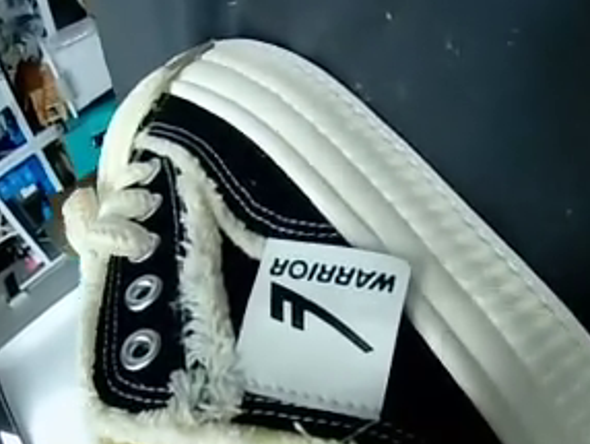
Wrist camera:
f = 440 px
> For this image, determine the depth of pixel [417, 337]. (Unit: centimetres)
9.2 cm.
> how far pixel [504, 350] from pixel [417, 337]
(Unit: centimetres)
2.0 cm or so.
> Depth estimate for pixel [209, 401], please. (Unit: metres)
Approximately 0.092 m.
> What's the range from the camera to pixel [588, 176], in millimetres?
72 mm or so.
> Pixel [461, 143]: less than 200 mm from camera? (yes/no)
yes
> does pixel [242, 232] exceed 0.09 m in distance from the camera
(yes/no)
yes
